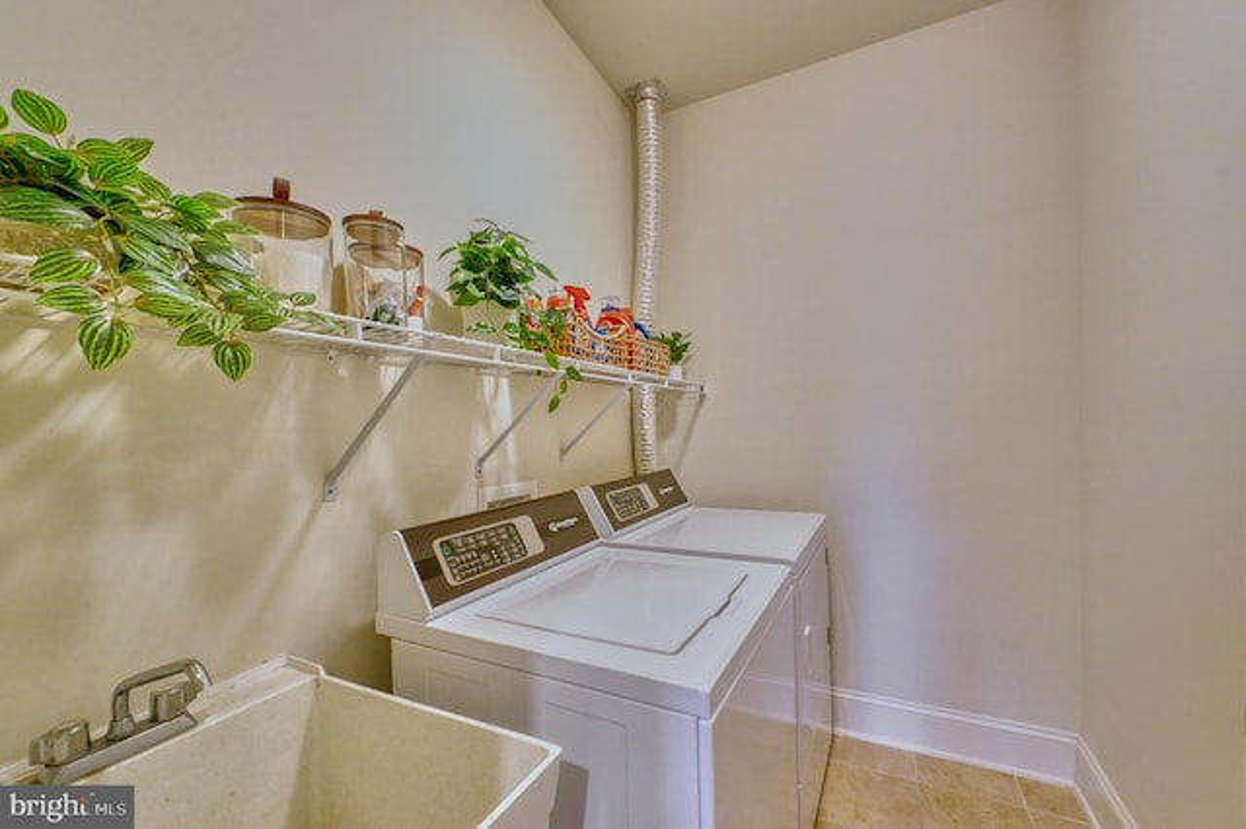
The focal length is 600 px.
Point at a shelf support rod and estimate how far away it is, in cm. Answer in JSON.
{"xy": [370, 427], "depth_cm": 109.0}
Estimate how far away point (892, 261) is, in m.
1.918
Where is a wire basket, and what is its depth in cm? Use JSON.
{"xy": [614, 349], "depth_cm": 161.6}
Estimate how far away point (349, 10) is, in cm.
117.6
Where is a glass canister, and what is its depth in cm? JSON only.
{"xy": [289, 244], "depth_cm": 95.3}
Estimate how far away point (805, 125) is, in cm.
205.8
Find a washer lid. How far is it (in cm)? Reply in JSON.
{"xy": [625, 602], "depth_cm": 111.6}
